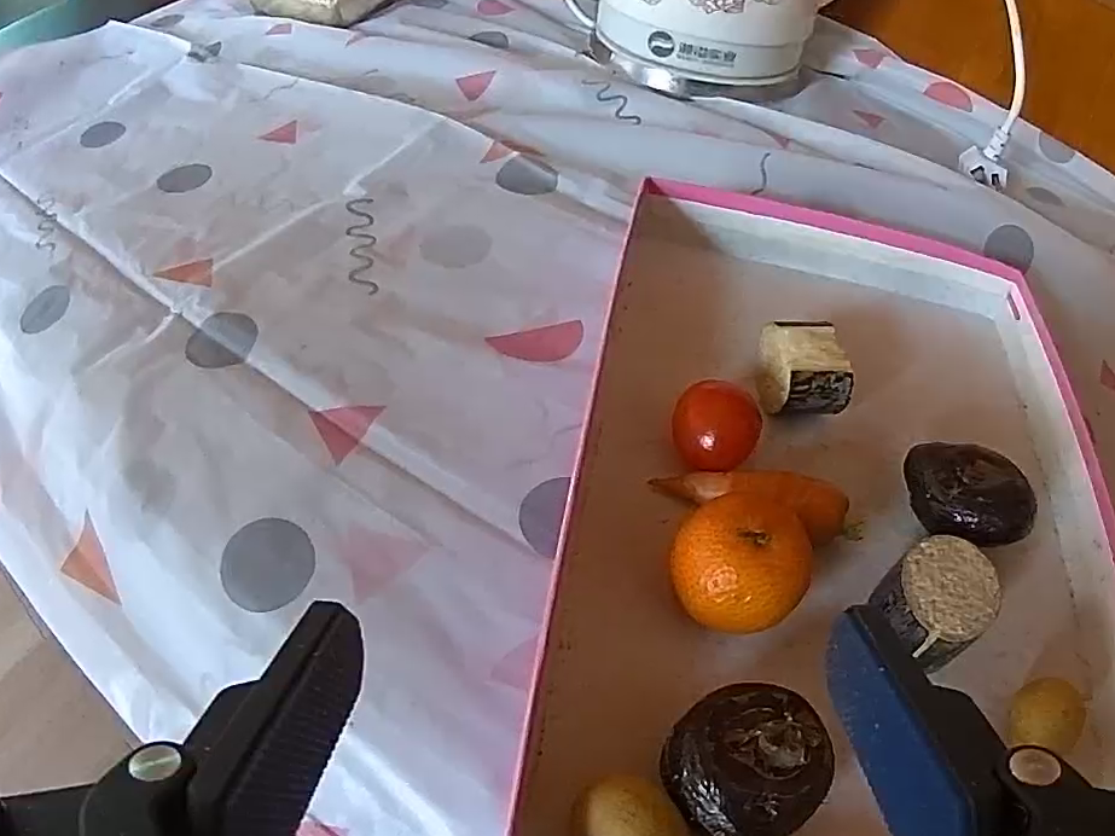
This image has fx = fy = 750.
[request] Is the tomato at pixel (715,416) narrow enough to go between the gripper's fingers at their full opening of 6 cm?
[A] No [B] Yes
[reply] B
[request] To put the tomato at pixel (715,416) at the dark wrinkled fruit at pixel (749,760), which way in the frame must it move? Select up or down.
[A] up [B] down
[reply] B
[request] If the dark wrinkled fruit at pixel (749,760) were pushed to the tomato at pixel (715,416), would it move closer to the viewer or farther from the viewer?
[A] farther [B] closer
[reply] A
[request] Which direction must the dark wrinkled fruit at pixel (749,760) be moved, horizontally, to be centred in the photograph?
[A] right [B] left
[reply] B
